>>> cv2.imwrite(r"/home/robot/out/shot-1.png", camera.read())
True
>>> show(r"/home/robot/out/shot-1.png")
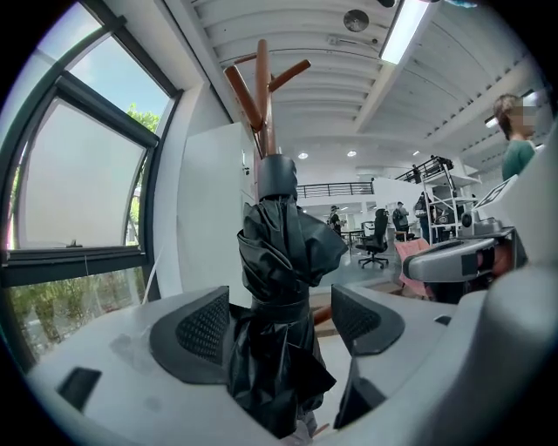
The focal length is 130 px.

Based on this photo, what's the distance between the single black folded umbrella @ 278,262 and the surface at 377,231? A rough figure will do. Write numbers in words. Two hundred eighty-one centimetres.
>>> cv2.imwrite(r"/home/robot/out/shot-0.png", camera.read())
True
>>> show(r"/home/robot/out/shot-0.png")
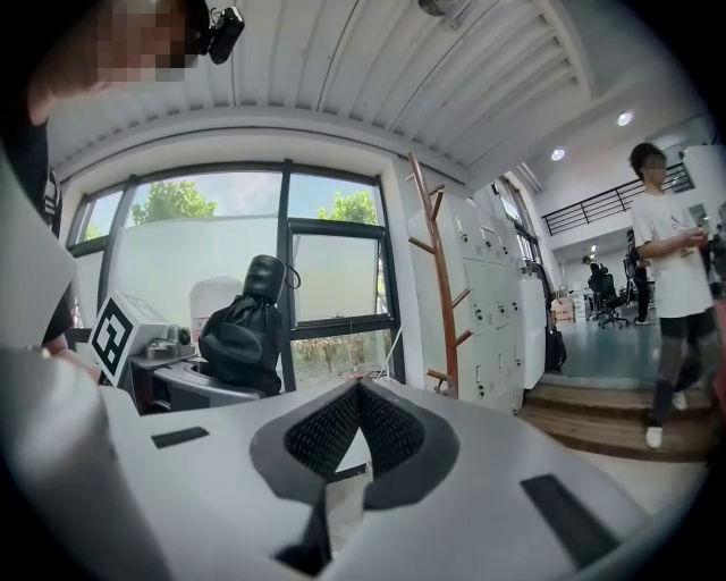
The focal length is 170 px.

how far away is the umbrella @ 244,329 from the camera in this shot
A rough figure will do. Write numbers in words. Thirteen centimetres.
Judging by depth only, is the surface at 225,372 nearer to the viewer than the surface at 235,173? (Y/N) Y.
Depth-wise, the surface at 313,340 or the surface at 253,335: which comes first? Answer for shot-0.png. The surface at 253,335.
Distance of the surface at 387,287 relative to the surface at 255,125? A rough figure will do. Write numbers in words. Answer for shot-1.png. Two hundred thirty-nine centimetres.
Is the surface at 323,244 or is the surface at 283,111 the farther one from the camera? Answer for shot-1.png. The surface at 283,111.
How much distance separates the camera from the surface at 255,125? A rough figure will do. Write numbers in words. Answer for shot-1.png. Fifteen centimetres.
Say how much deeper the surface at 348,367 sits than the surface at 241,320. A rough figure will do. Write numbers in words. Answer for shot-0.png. One hundred twenty-three centimetres.
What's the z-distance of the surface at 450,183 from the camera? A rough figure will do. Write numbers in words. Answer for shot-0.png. One hundred seventy-four centimetres.
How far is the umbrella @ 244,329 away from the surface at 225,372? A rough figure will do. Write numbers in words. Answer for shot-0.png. Four centimetres.
